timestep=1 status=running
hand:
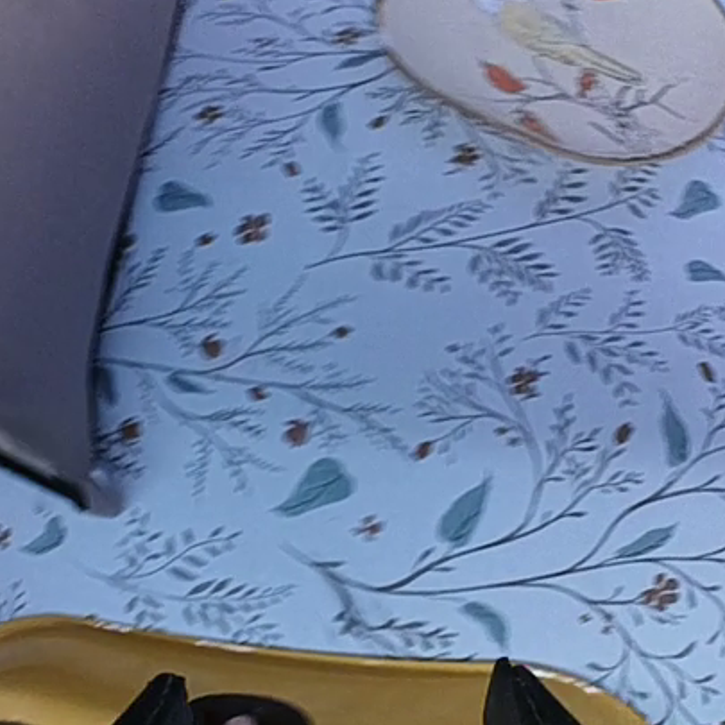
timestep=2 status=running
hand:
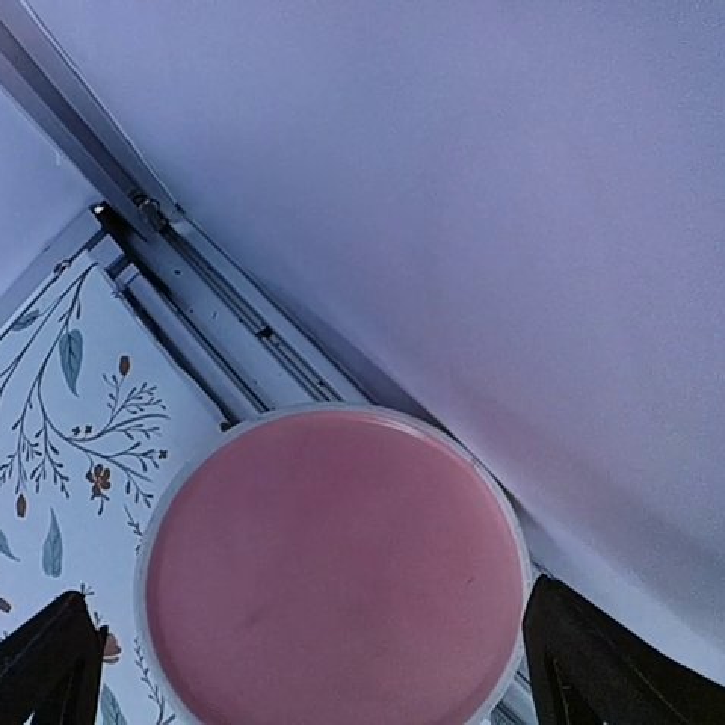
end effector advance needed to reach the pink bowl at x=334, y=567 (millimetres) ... 44
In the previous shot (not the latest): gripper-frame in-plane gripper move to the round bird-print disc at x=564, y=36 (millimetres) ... right 124, then up 141
